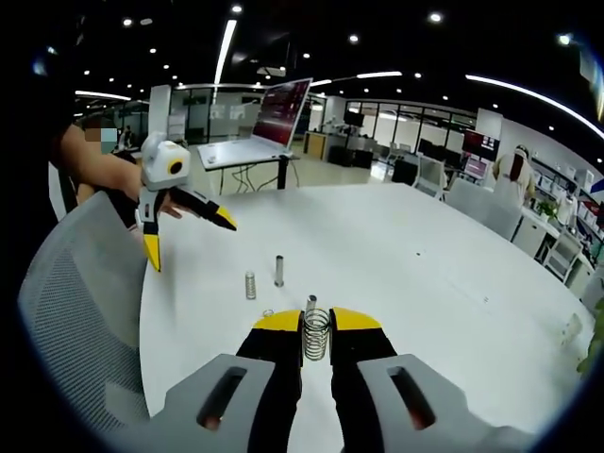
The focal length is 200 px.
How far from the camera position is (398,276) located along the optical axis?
1.211ft

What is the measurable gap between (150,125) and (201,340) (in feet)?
19.878

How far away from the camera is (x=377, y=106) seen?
527.5 centimetres

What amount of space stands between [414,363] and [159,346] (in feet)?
0.949

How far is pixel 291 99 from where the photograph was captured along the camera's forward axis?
0.540 metres

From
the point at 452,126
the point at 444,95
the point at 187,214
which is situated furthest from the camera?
the point at 452,126

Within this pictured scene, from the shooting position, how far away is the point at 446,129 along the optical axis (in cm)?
442.0

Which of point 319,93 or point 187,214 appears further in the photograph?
point 319,93

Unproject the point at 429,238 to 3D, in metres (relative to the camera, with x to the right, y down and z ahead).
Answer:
(0.361, 0.046, 0.527)

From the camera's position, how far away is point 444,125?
14.585 feet

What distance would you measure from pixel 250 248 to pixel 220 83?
6145mm

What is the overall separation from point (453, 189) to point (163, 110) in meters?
6.334

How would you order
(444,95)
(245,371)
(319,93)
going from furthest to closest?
(319,93) → (444,95) → (245,371)

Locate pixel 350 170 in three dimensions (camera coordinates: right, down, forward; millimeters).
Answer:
(1024, -1335, 4893)

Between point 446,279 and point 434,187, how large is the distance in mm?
2237

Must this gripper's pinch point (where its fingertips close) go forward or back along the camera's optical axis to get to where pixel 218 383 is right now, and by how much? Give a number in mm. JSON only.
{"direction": "back", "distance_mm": 82}

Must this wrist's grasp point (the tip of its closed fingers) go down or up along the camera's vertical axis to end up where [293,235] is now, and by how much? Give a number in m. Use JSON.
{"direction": "up", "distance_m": 0.033}

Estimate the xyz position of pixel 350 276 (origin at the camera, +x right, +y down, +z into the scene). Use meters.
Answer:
(0.075, 0.100, 0.359)

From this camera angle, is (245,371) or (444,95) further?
(444,95)

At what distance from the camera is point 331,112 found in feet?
17.891

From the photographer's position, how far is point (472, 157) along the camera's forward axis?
7.735ft

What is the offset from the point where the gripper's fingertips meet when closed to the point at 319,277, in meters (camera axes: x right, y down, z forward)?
(0.013, 0.036, 0.222)

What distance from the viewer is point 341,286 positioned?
0.334 m

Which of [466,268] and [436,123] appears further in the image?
[436,123]

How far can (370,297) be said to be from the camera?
313 millimetres

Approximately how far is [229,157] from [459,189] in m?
1.080

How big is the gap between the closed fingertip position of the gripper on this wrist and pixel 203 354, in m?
0.183
